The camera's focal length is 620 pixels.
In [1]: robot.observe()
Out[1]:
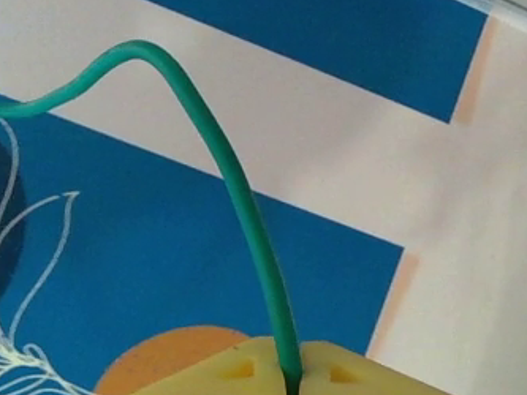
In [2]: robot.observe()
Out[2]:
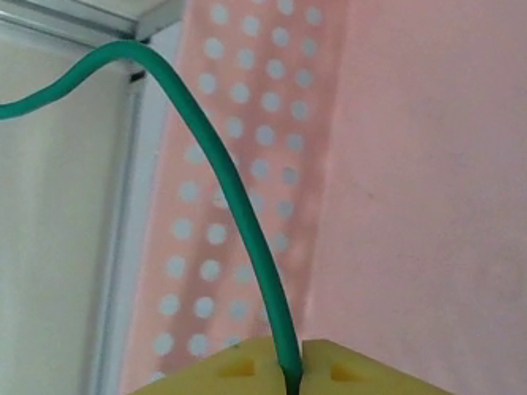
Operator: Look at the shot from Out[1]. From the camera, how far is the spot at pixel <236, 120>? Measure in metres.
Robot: 0.482 m
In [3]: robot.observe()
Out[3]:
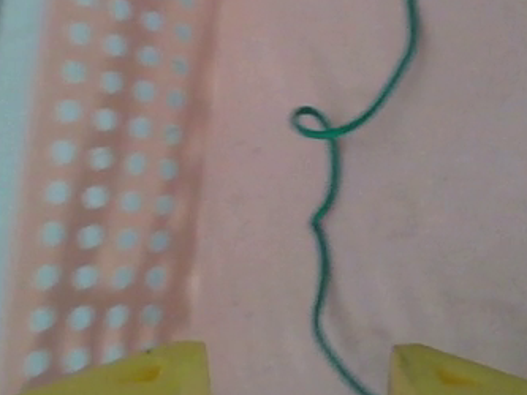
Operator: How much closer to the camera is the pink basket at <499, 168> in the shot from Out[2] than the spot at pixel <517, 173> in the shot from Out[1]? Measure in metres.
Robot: 0.297 m
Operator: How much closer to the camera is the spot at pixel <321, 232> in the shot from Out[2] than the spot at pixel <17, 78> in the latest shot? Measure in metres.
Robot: 0.130 m
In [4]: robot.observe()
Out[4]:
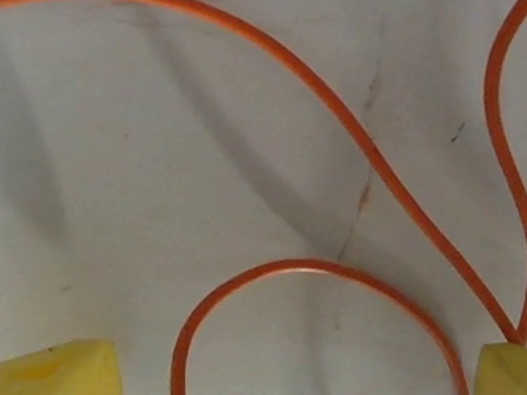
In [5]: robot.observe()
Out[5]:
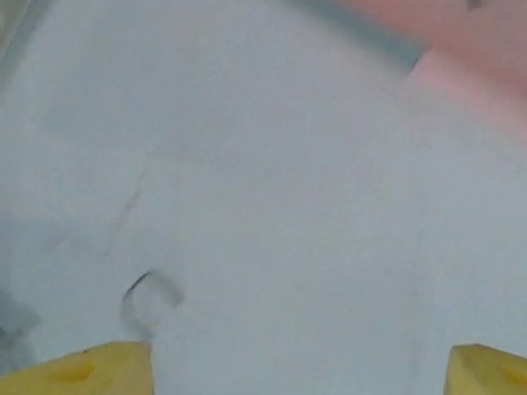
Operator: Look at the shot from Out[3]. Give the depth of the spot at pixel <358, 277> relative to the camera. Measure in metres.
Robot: 0.216 m
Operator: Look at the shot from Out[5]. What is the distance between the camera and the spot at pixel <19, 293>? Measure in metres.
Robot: 0.484 m
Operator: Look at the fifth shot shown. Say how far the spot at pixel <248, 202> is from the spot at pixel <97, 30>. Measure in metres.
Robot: 0.204 m
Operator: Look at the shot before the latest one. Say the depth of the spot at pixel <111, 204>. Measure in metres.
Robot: 0.089 m
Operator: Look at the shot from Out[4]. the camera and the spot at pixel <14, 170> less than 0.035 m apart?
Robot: no
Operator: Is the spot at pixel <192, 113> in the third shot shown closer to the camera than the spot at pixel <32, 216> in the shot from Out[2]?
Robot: yes
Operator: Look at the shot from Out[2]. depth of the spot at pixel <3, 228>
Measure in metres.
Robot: 0.501 m
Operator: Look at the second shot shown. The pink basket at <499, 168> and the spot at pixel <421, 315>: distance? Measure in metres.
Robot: 0.061 m
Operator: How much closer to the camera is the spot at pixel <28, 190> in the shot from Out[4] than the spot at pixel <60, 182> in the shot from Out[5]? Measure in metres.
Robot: 0.381 m
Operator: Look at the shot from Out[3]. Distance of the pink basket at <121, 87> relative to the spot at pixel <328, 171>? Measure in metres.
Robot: 0.086 m
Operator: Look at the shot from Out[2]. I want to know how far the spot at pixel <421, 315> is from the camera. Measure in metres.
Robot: 0.230 m
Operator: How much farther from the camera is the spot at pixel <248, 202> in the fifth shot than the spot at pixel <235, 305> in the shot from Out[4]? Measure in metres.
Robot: 0.260 m
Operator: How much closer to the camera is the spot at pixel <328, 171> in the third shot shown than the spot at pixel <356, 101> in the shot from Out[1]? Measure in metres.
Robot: 0.263 m
